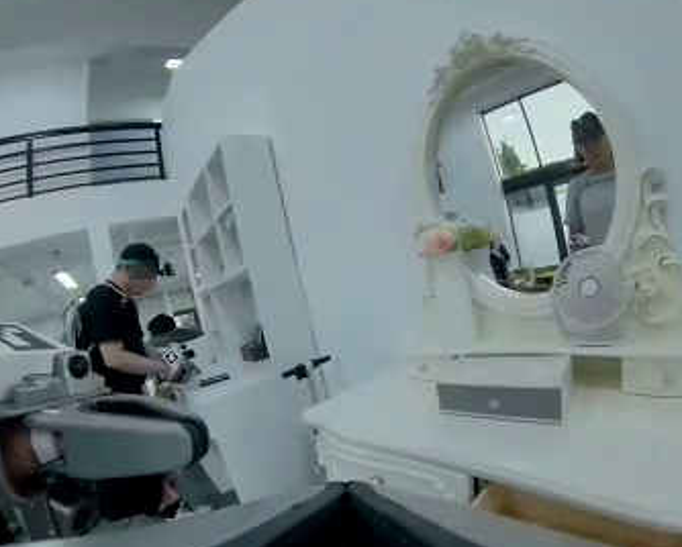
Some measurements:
> In this picture, how far from the camera is the tabletop at (605, 452) (centimetres)? Digits only.
30.4
> Which is at a greater distance from the camera, the spot at pixel (599, 317) or the spot at pixel (231, 125)?
spot at pixel (231, 125)
> From the viewpoint of this shot, is the spot at pixel (186, 423) under 7.7 centimetres away? Answer yes or no.
No
> Farther one, the spot at pixel (197, 186) or the spot at pixel (478, 270)?
spot at pixel (197, 186)
> Can you tell how far the spot at pixel (219, 176) is from the camera (centimetres)? Digits only.
150.1
> How far away from the viewer does the spot at pixel (178, 296) sit (centimetres)? Digits only.
349.8
> Straight-line distance, the spot at pixel (599, 317) to the tabletop at (605, 452) (centimetres)? Digits only.
26.0
> Q: distance between the spot at pixel (186, 423) and the spot at pixel (197, 186) (centimetres)? Digits only.
185.6
